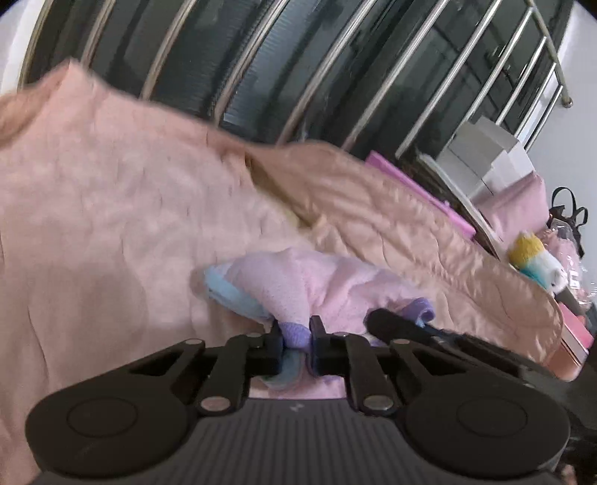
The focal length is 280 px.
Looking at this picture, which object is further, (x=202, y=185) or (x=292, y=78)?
(x=292, y=78)

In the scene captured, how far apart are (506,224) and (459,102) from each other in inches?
13.37

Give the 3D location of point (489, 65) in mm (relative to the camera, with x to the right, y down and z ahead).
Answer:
(514, -506, 482)

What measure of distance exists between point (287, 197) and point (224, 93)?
9.23 inches

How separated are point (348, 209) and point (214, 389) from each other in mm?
356

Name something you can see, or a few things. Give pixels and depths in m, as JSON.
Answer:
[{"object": "peach quilted jacket", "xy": [112, 224], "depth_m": 0.180}, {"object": "small pink garment", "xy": [328, 284], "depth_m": 0.179}]

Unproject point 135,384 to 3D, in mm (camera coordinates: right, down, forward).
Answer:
(-43, 35, 59)

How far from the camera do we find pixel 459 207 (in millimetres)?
488

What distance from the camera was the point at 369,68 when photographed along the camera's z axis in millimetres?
515

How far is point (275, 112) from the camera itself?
49.8 centimetres

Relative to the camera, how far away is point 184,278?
7.26 inches

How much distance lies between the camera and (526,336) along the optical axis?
0.246m

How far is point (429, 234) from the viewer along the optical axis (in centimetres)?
37.5

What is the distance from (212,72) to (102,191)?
34.2 cm

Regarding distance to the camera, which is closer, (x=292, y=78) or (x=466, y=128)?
(x=292, y=78)

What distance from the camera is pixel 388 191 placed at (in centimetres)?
36.1

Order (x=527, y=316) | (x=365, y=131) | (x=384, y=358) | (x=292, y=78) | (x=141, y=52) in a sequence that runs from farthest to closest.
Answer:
1. (x=365, y=131)
2. (x=292, y=78)
3. (x=141, y=52)
4. (x=527, y=316)
5. (x=384, y=358)

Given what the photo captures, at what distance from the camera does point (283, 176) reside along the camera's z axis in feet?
1.332
